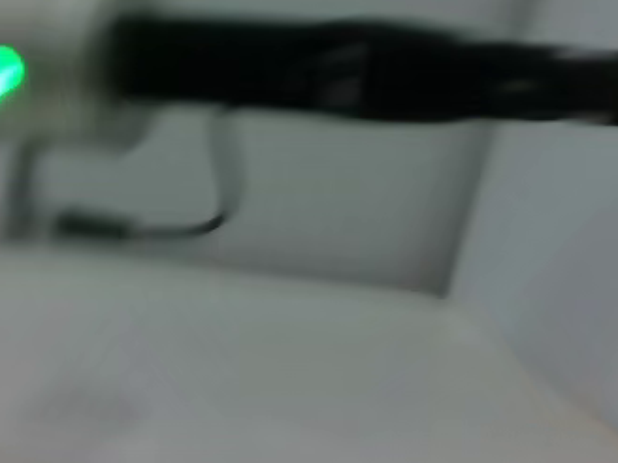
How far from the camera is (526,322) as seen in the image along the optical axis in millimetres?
751

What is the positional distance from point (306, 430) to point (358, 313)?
0.647ft

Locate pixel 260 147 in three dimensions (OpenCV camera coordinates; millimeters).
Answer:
(-32, -57, 769)

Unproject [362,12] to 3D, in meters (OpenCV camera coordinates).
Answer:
(0.036, -0.148, 0.761)

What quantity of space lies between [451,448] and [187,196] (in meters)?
0.25

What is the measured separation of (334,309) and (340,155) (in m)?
0.11

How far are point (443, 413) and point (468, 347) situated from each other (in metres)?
0.12

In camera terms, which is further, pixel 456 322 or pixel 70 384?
pixel 456 322

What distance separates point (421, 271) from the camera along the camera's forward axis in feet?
2.77

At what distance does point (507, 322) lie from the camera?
0.77 meters

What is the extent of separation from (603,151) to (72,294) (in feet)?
1.11

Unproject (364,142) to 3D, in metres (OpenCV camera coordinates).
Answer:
(0.039, -0.063, 0.796)

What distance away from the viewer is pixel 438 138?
81.7cm

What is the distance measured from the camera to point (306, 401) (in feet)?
2.08

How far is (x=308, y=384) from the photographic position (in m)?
0.66

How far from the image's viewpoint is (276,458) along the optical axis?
564mm

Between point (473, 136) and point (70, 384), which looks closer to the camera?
point (70, 384)

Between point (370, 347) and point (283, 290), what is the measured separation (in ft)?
0.29

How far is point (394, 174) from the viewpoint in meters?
0.81

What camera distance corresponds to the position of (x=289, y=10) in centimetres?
74.1
